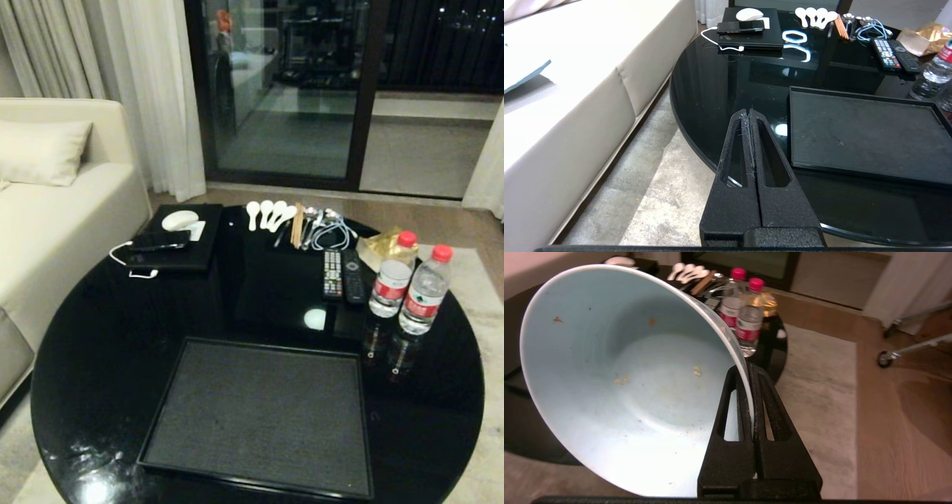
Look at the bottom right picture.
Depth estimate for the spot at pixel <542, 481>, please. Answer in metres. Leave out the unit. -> 0.781
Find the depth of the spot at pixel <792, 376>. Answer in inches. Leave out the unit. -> 49.8
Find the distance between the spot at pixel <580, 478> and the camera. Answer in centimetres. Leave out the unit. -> 80.3
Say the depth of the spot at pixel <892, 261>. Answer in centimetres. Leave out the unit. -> 152.4
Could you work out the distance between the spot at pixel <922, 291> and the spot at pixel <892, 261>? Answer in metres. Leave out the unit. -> 0.278
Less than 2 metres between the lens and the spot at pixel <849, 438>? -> Yes.
